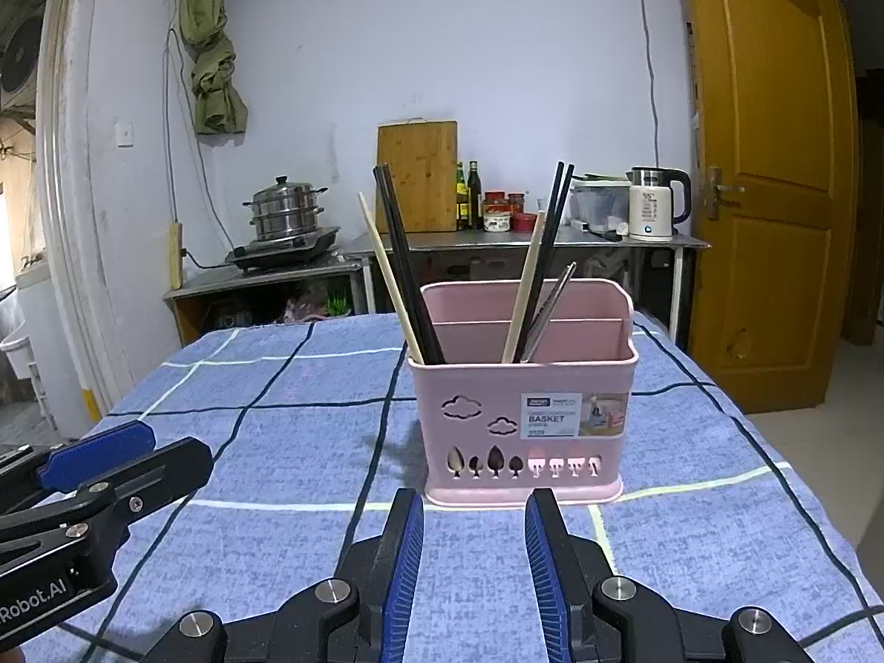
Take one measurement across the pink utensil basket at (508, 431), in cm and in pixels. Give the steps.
Physical size ≈ 13.6 cm
Edge pixels: (417, 396), (630, 389)
Size in the image = √((630 − 417)² + (396 − 389)²) = 213 px
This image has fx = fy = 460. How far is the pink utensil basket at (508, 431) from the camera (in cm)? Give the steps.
Distance from the camera = focal length × physical size ÷ size in the image = 460 × 13.6 ÷ 213 = 29.4 cm
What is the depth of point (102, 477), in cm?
10.6
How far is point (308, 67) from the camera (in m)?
1.41
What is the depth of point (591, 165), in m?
1.60
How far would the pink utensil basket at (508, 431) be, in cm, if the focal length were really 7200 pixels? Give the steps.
Distance from the camera = focal length × physical size ÷ size in the image = 7200 × 13.6 ÷ 213 = 459.7 cm
